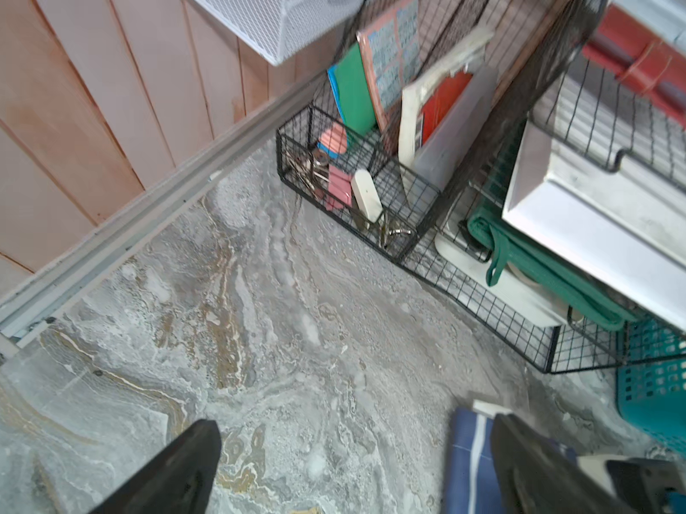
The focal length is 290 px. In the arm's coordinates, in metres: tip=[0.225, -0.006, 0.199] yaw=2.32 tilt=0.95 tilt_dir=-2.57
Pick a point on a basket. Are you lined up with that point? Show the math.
Basket: pixel (664, 391)
Spot straight below the gripper: (307, 415)
Offset right in the picture ≈ 0.352 m
Offset up in the picture ≈ 0.016 m
Picture right, in the arm's axes = (cos(yaw), sin(yaw)) = (cos(2.32), sin(2.32)) = (-0.681, 0.732)
Picture up, in the arm's axes = (-sin(yaw), cos(yaw)) = (-0.732, -0.681)
Move = offset right × picture right + offset up × picture up = 0.352 × (-0.681, 0.732) + 0.016 × (-0.732, -0.681) = (-0.251, 0.247) m
Target = tip + move = (0.225, -0.006) + (-0.251, 0.247) = (-0.026, 0.241) m
Length of the move = √((-0.251)² + 0.247²) = 0.352 m
Lined up (within 0.02 m)? 0.352 ≥ 0.02, so no
